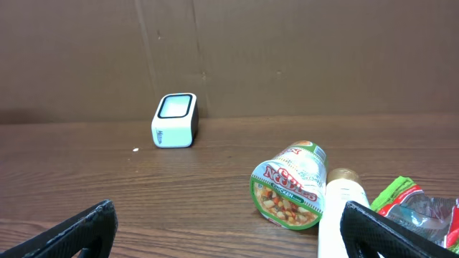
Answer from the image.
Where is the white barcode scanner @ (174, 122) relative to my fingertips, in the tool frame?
Left by 4.6 in, then down by 4.9 in, then forward by 15.2 in
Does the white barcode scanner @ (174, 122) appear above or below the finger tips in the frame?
Above
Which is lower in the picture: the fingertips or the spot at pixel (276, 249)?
The spot at pixel (276, 249)
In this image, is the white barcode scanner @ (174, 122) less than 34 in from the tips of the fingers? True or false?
True
